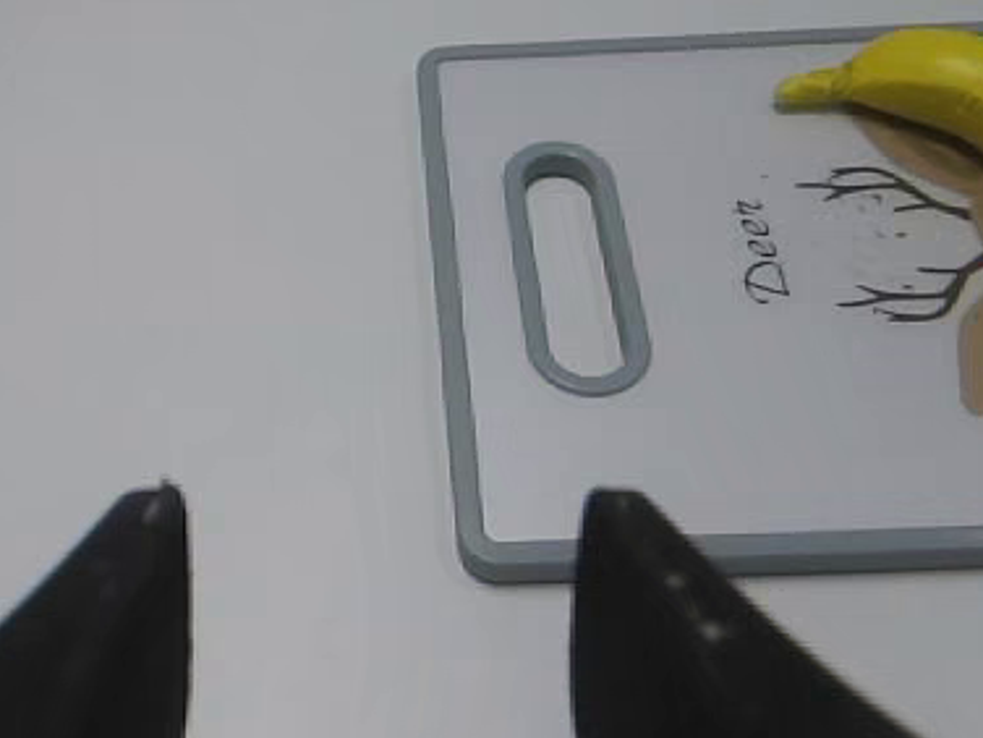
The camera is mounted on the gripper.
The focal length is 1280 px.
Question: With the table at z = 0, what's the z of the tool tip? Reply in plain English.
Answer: To bring its tips level with the table, the hand must descend 23.5 cm.

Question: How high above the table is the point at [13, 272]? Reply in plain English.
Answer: Relative to the table, the height of the point at [13, 272] is 0.0 cm.

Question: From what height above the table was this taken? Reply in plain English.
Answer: The lens's height over the table is 34.6 cm.

